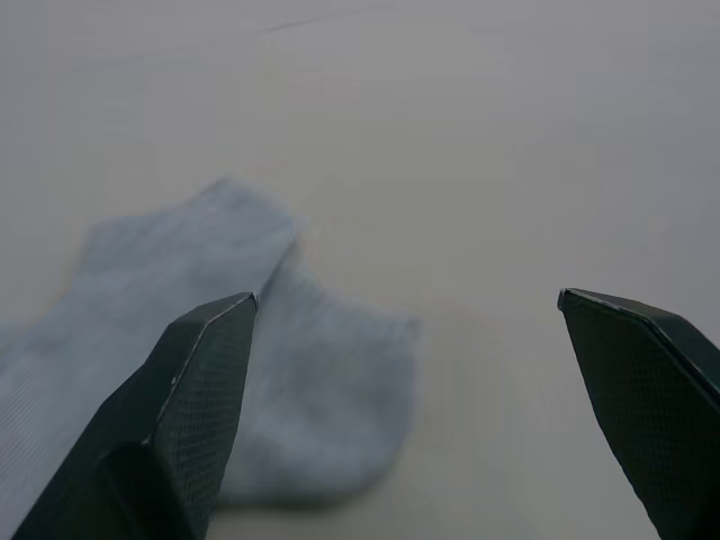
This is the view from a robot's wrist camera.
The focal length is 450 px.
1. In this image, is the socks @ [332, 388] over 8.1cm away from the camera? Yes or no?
Yes
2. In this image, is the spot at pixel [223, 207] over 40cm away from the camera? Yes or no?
No
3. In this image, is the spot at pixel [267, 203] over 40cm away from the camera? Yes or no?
No
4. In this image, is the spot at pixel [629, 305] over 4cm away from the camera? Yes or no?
Yes
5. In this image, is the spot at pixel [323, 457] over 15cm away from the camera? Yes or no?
No
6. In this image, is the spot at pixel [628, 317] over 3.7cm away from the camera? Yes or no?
Yes
